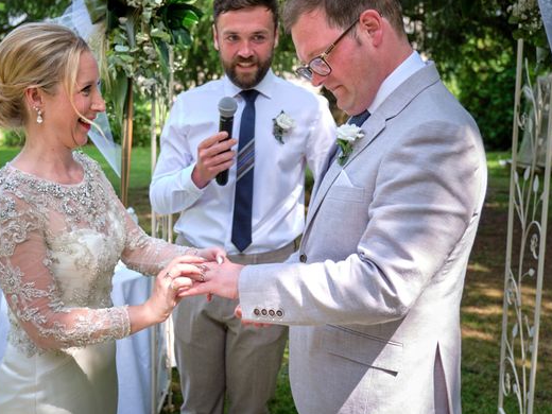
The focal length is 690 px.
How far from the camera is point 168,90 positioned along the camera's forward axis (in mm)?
4060

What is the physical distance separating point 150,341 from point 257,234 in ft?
4.61

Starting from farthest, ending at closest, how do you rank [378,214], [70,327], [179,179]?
[179,179]
[70,327]
[378,214]

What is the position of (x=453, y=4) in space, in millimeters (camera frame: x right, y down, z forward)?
(2080, -2368, 8179)

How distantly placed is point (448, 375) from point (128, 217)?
136cm

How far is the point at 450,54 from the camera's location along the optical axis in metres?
9.31

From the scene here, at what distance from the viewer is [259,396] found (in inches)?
134

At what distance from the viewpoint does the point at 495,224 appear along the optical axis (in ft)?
35.5

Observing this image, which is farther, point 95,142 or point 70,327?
point 95,142

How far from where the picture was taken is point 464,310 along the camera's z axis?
277 inches

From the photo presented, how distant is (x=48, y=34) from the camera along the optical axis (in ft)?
7.29

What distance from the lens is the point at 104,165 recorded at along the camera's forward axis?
11.7ft

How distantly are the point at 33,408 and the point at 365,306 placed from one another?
126 cm

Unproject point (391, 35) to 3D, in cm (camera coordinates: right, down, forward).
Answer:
(32, -48, 196)

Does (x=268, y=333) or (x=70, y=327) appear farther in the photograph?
(x=268, y=333)

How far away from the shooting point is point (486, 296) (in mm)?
7476

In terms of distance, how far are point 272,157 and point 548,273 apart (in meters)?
6.06

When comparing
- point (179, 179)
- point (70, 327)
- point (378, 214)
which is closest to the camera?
point (378, 214)

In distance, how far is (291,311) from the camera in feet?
6.14

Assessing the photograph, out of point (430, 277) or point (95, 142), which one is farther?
point (95, 142)

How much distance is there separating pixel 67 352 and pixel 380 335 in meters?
1.10

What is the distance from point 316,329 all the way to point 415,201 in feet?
1.86

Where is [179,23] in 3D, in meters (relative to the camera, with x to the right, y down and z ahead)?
(-0.50, -0.95, 3.58)
